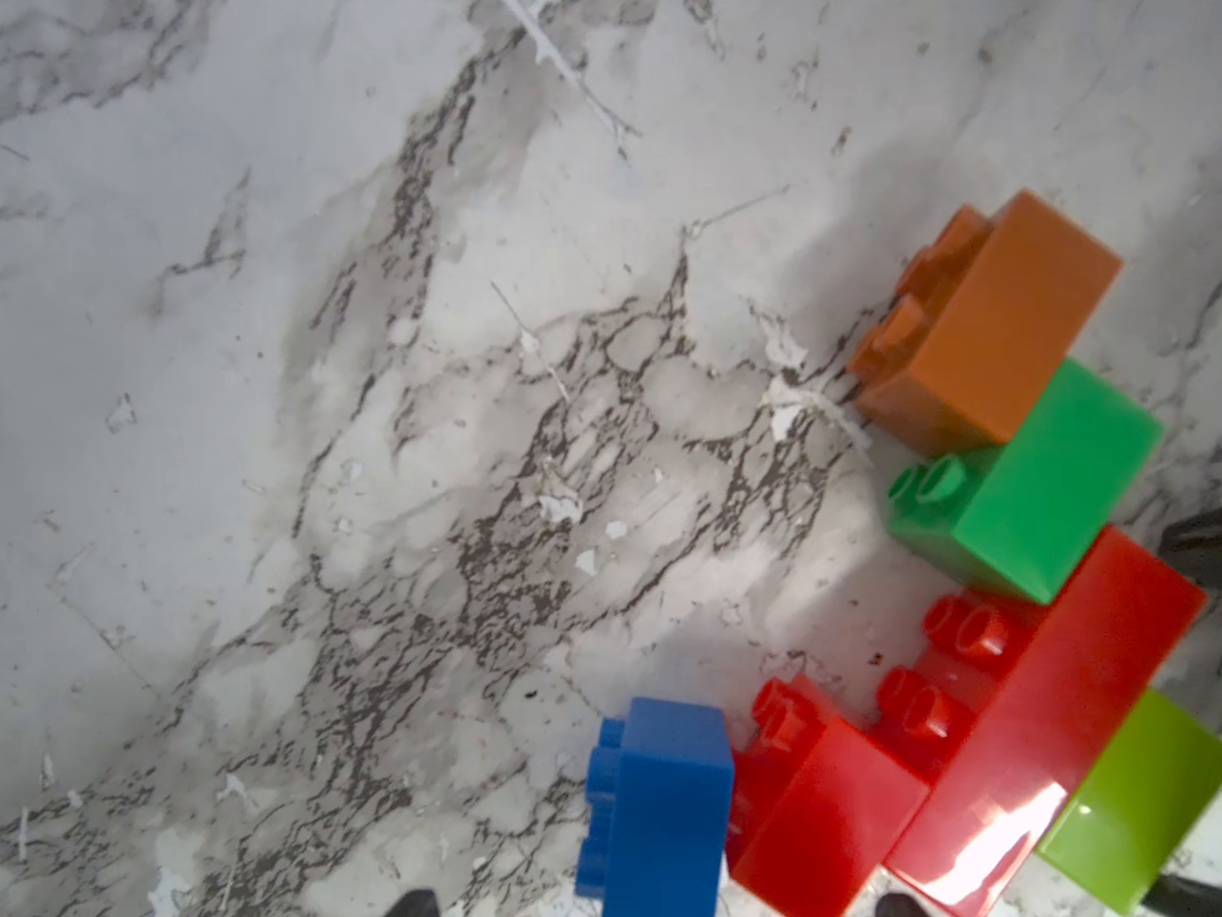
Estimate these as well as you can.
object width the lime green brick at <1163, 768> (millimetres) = 20
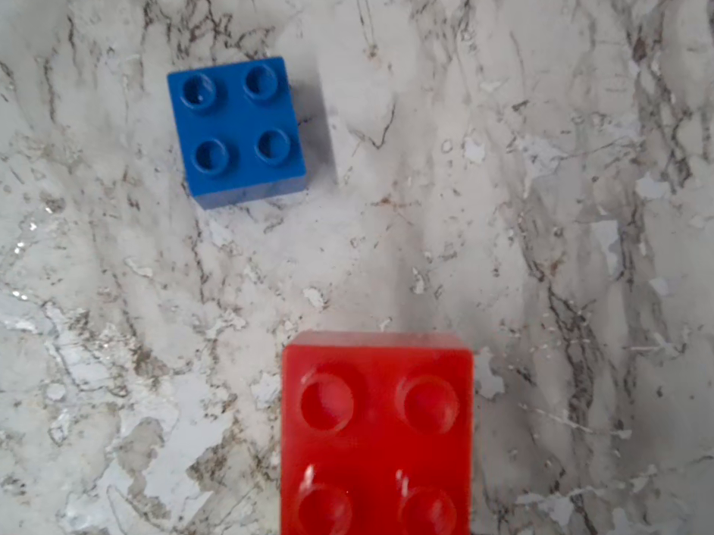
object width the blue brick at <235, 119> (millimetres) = 31
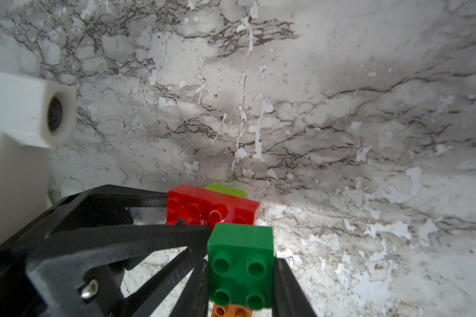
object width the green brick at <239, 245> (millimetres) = 28
